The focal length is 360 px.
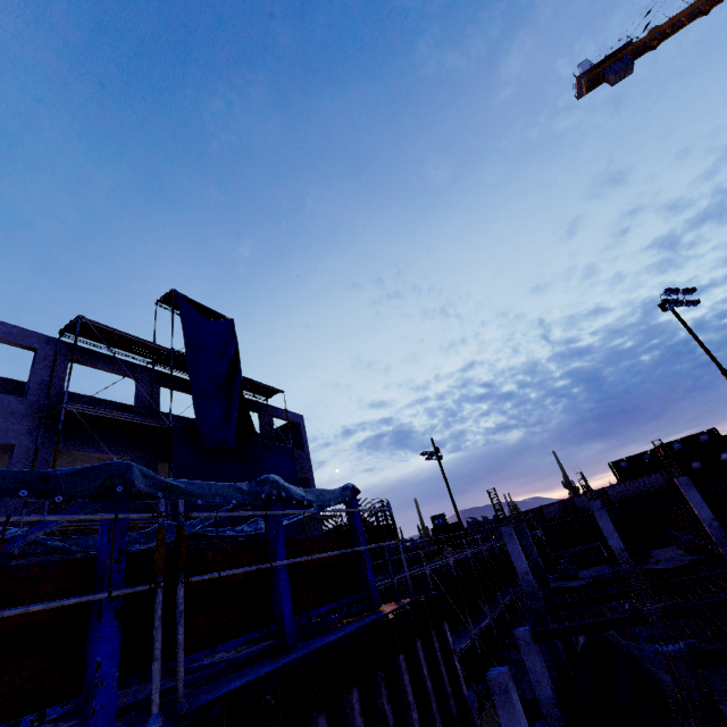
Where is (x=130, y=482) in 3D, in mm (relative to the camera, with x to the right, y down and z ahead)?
(-1975, 1005, 3076)

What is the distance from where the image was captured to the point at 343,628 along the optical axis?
4.36 m

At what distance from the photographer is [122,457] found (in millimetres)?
15188

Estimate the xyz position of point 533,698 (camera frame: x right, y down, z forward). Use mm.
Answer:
(8468, 16681, 18125)

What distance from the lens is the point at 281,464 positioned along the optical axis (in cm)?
2077

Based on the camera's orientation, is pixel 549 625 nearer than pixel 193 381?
No

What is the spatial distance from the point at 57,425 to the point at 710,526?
32850 millimetres

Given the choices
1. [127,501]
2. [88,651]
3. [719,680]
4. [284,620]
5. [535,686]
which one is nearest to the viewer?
[88,651]

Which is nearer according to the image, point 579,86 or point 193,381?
point 193,381

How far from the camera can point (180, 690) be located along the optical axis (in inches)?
100

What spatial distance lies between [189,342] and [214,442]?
18.0 feet

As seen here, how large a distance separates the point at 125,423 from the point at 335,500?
524 inches

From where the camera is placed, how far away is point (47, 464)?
13016 millimetres

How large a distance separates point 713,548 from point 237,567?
30785 millimetres

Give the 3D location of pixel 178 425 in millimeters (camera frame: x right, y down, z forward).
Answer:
(-8228, 2760, 16203)

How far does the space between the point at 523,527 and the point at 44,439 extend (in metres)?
27.2

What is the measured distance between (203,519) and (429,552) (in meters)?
26.4

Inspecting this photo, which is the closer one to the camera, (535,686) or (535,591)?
(535,686)

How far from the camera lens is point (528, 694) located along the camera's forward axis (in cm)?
1845

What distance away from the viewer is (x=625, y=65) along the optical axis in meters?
44.7

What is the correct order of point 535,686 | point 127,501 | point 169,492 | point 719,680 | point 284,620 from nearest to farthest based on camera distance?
point 127,501
point 169,492
point 284,620
point 535,686
point 719,680

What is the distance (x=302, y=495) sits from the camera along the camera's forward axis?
488cm

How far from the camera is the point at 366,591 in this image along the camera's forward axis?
5.32 meters
